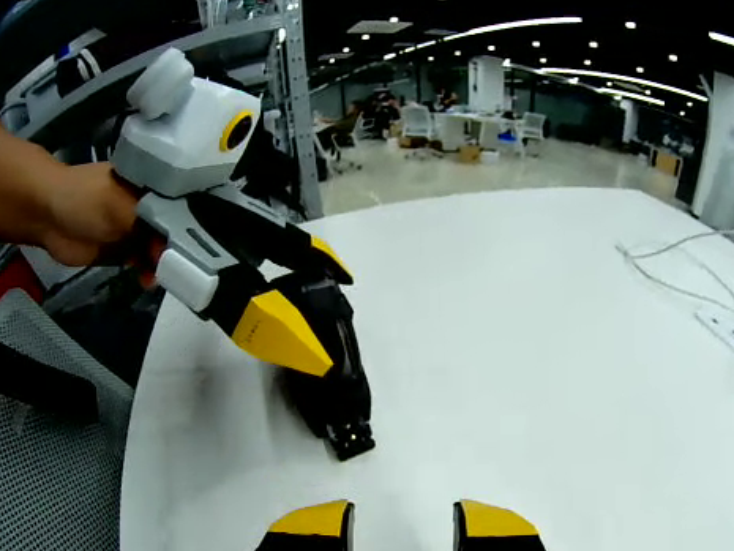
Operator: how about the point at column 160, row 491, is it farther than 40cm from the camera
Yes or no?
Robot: No
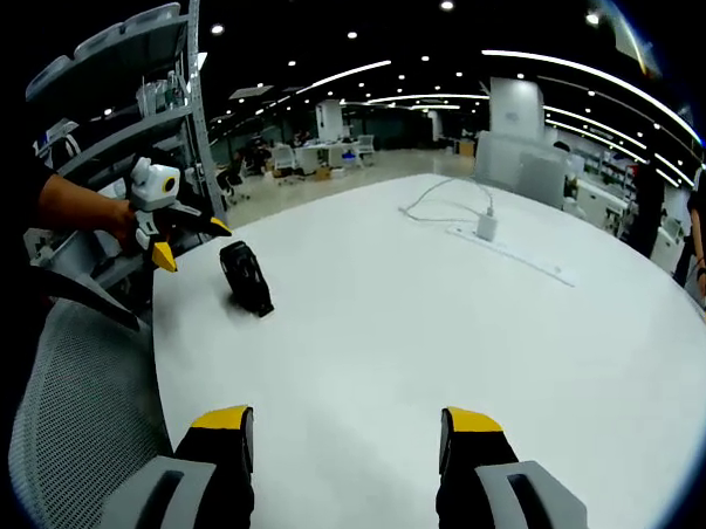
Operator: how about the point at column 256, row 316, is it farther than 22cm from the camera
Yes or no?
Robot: Yes
